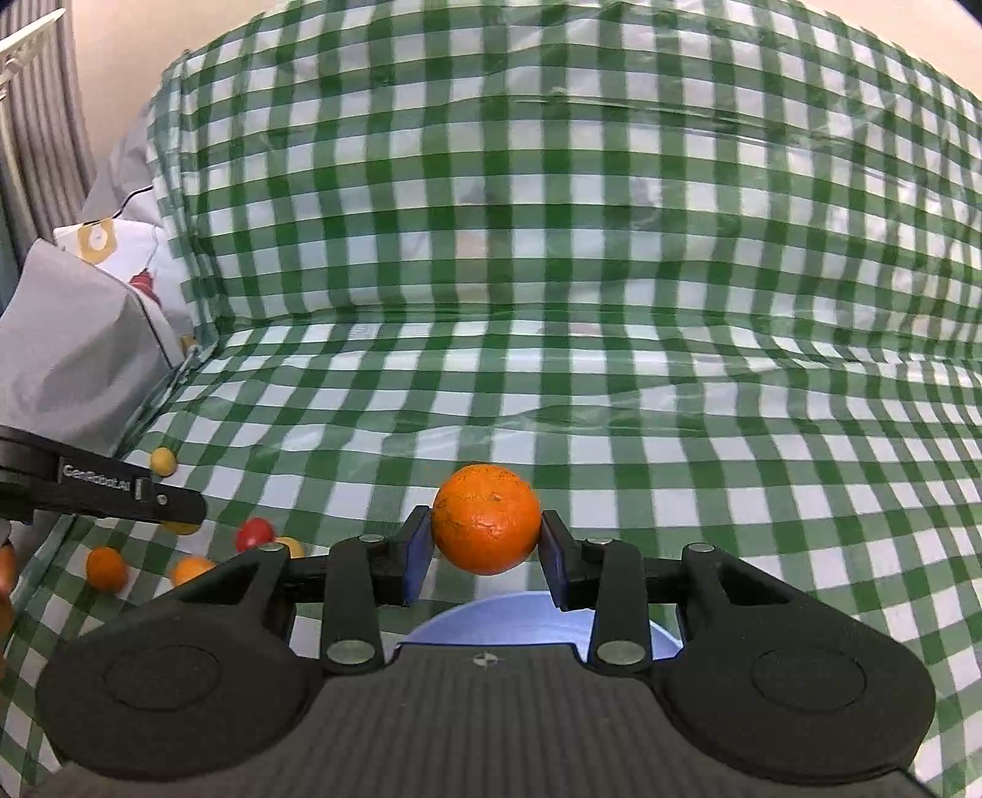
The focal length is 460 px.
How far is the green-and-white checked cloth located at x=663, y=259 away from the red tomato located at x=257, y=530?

roughly 46.4 cm

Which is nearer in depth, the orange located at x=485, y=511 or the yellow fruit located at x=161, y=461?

It's the orange.

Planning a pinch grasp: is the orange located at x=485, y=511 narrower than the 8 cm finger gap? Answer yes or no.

Yes

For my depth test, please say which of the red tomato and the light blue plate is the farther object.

The more distant is the red tomato.

